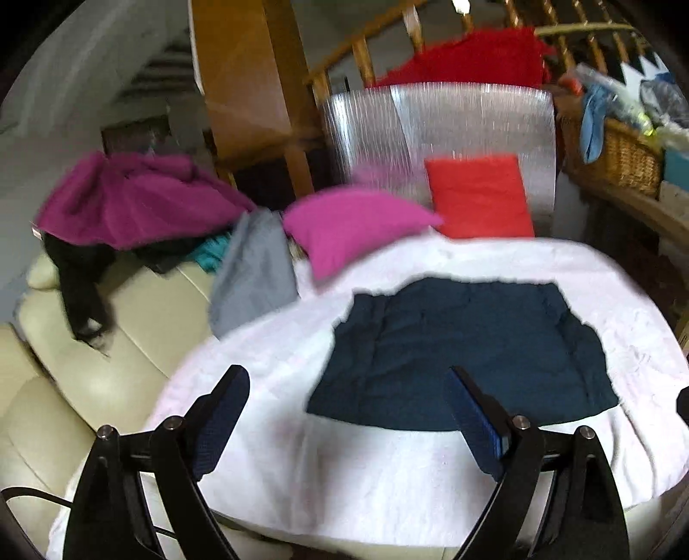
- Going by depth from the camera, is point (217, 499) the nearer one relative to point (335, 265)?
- yep
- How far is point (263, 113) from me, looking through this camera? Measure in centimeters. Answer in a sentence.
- Point (263, 113) appears at a camera distance of 83 cm.
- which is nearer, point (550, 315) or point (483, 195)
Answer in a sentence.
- Looking at point (550, 315) and point (483, 195), what sits nearer the lens is point (550, 315).
